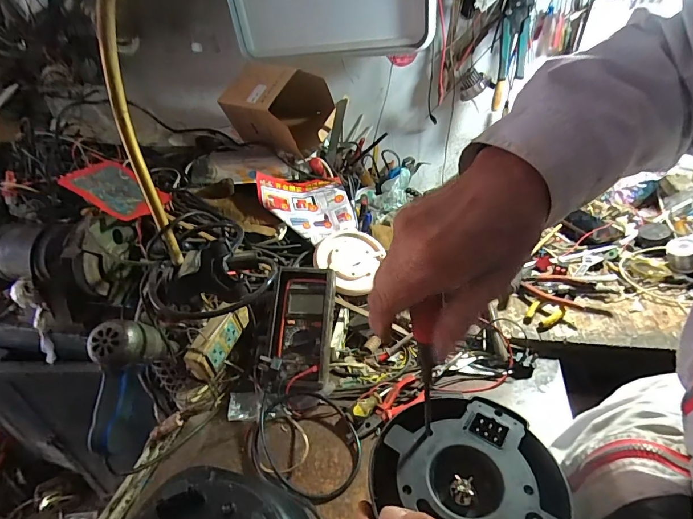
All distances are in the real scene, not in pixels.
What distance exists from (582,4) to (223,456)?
1.11 meters

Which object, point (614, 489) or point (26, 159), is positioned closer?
point (614, 489)

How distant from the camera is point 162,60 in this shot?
1062 millimetres

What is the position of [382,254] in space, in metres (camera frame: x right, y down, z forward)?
(0.076, -0.010, 0.827)

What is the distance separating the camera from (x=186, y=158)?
1.03 meters

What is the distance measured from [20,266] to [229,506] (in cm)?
72.1

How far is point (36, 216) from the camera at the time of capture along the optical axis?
838 millimetres

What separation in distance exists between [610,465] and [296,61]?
984 mm

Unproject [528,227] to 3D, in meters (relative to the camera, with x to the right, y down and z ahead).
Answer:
(0.110, -0.019, 0.238)

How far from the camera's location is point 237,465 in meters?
0.56

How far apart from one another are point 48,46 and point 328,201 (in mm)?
867

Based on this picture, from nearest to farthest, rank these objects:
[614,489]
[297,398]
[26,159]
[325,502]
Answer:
[614,489], [325,502], [297,398], [26,159]

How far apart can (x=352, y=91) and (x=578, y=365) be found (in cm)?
85.1

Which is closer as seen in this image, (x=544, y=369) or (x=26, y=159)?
(x=544, y=369)

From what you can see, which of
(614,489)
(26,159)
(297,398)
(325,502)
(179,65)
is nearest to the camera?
(614,489)

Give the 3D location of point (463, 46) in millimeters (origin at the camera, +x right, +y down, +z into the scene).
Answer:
(278, -508, 939)

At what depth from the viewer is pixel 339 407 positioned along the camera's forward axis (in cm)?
64.5

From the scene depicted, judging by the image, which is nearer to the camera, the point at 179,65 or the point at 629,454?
the point at 629,454

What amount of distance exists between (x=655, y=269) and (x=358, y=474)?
2.374ft

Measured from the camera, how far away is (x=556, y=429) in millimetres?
606

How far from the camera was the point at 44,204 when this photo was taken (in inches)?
32.59

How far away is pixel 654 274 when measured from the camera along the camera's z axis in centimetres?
79.7

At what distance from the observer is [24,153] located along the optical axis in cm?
83.2
